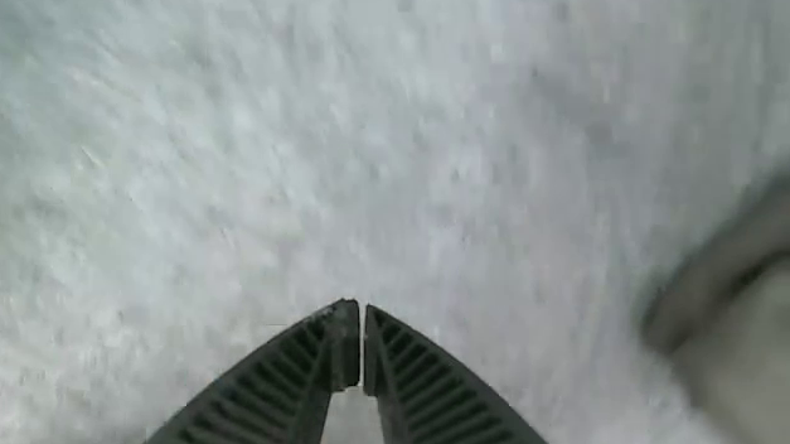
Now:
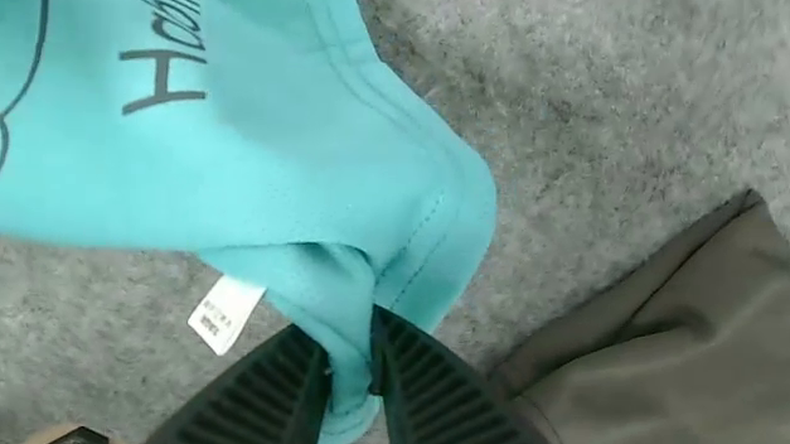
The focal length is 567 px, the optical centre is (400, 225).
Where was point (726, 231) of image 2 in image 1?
out of view
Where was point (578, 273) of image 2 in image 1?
[752, 160]
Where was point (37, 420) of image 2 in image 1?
hidden
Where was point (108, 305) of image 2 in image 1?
[207, 309]
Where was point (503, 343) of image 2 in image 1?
[664, 268]
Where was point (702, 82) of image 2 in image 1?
out of view
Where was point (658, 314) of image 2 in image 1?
out of view
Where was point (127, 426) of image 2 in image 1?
hidden
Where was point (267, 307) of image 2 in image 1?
[374, 278]
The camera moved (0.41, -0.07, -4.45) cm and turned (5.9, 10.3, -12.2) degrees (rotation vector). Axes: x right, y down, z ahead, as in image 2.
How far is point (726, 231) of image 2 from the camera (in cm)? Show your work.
In image 1: out of view, so can't triangulate
Estimated depth ~ 27.4 cm
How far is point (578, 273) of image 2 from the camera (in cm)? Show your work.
In image 1: (752, 160)
Lens distortion: small
With the camera's turn undone = (752, 160) rotated by (-5.9, -10.3, 12.2) degrees = (623, 280)
Disparity in x = 623 - 578 = 45 px
Pixels from centre = 623 - 400 = 223 px
Depth = (focal length * move right - pixels from centre * move ahead) / disparity = (567 * 0.41 - 223 * (-4.45)) / 45 = (232.47 - (-992.35)) / 45 = 1224.82 / 45 = 27.2 cm
